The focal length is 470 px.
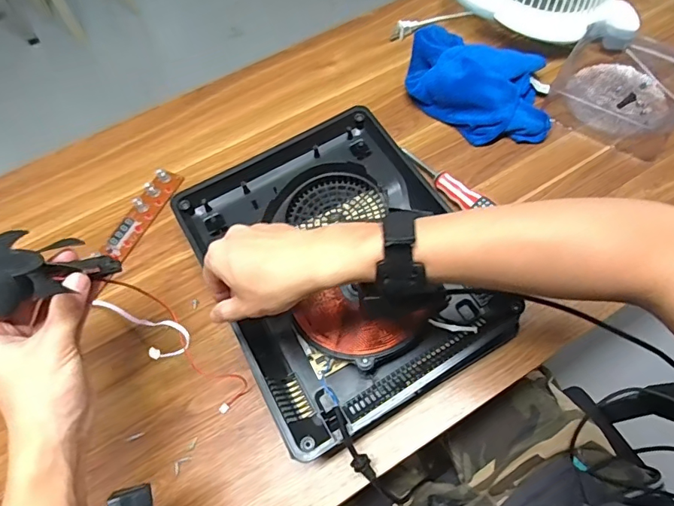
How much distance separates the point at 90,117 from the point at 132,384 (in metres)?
2.144

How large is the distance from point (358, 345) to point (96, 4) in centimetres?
229.0

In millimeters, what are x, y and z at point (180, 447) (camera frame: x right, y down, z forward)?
(-160, 200, 499)

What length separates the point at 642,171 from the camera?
1.908 ft

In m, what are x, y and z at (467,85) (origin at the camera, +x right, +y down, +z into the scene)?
(0.175, -0.224, 0.615)

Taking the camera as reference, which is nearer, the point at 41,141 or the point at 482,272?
the point at 482,272

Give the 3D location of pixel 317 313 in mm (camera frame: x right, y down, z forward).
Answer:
(-19, 63, 493)

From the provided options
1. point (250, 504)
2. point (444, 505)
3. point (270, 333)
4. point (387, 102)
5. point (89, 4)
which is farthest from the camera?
point (89, 4)

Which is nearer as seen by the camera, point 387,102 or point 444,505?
point 444,505

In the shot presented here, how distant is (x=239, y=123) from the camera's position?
0.703m

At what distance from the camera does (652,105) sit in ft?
2.110

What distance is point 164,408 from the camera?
0.519 meters

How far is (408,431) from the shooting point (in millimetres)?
475

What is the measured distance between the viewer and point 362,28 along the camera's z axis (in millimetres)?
745

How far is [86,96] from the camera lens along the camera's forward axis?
2.266 m

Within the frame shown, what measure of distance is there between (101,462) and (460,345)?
38.7 cm

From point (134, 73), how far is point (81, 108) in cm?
29.3

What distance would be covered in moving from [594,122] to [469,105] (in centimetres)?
18.5

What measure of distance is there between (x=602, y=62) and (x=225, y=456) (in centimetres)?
76.5

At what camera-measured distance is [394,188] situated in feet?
1.922

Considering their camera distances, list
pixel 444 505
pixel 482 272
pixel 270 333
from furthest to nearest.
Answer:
pixel 444 505 → pixel 270 333 → pixel 482 272

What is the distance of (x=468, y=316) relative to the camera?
1.688ft

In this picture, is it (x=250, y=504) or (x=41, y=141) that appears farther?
(x=41, y=141)
